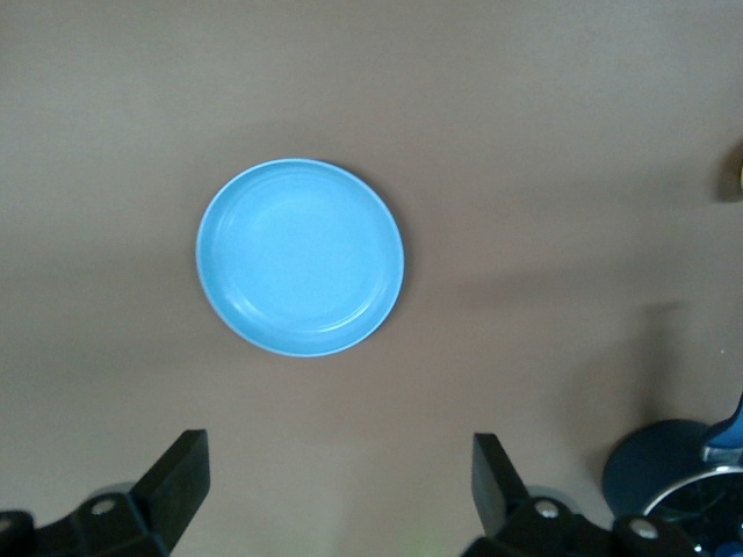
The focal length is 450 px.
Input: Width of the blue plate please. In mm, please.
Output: 197 millimetres
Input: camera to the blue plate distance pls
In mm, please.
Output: 447 millimetres
